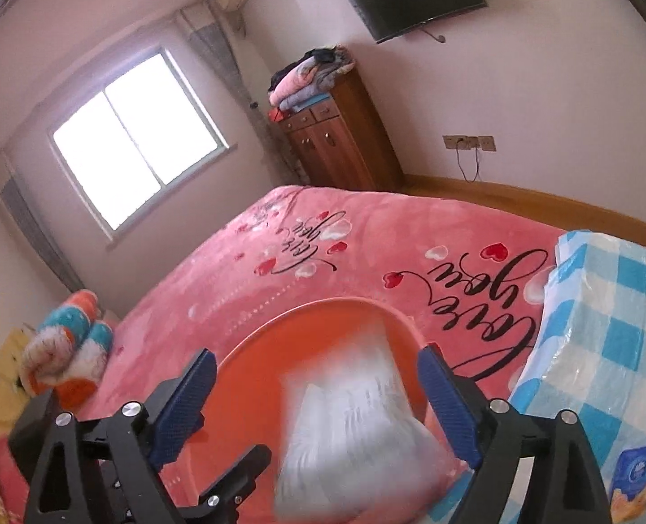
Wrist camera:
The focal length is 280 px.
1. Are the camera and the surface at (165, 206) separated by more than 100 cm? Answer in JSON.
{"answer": true}
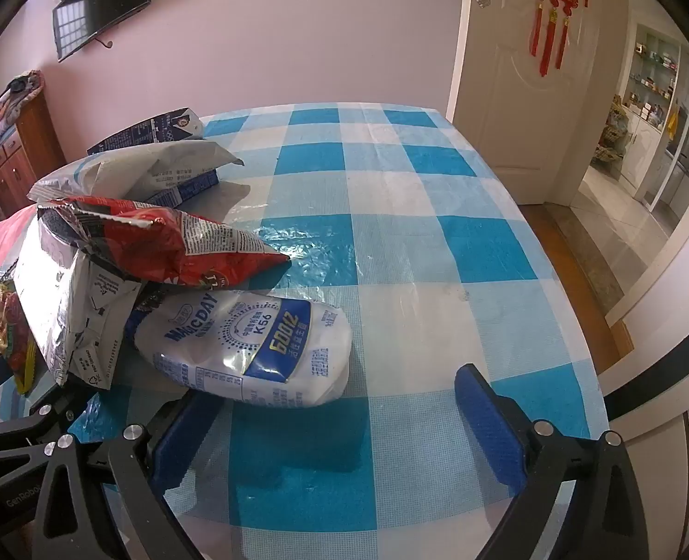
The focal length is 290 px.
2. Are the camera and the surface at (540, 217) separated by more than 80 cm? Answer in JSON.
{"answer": true}
